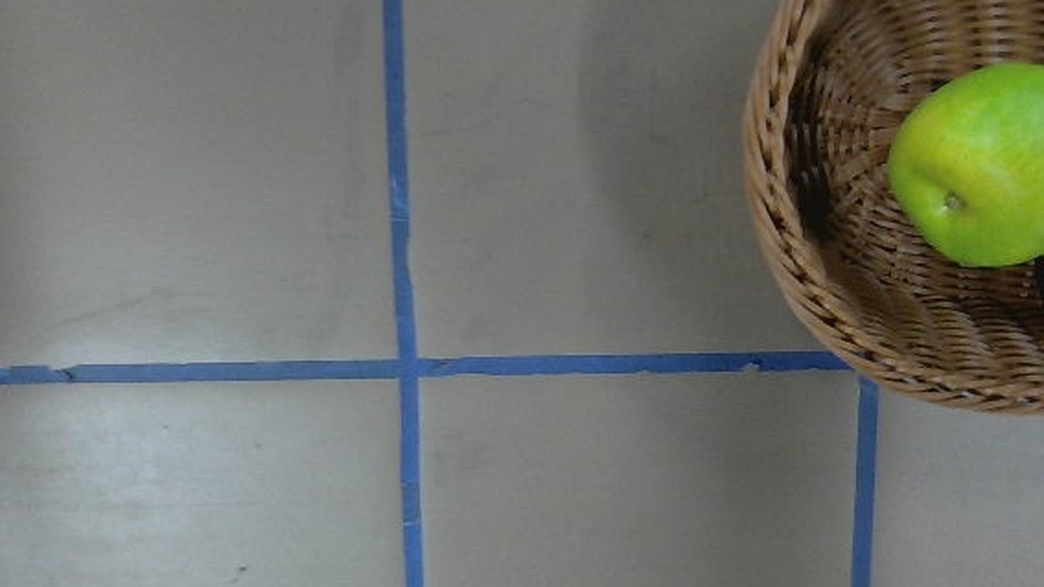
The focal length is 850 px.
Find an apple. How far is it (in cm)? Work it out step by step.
Pixel: (967, 149)
Edges: (965, 74), (965, 264)
Apparent span = 264 − 74 = 190 px
Physical span ≈ 8.0 cm
Distance = focal length × physical span / apparent span = 850 × 8.0 / 190 = 35.8 cm
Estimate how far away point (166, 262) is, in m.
0.439
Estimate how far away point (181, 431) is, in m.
0.451
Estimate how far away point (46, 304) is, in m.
0.444
